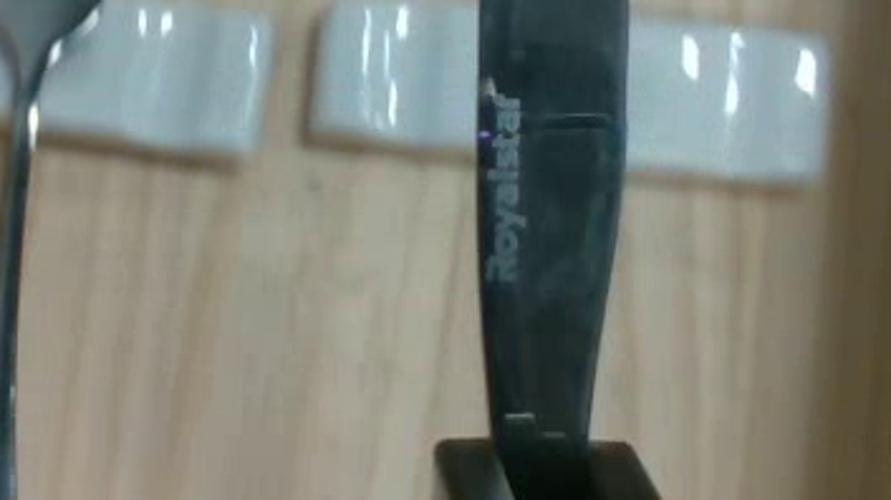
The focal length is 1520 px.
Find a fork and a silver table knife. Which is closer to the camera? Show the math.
Fork: at (18, 231), depth ≈ 35.5 cm
Silver table knife: at (546, 74), depth ≈ 17.5 cm
Compare the depths: 17.5 < 35.5
Closer: silver table knife
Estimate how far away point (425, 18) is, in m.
0.356
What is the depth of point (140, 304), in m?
0.354
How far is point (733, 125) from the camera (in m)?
0.352
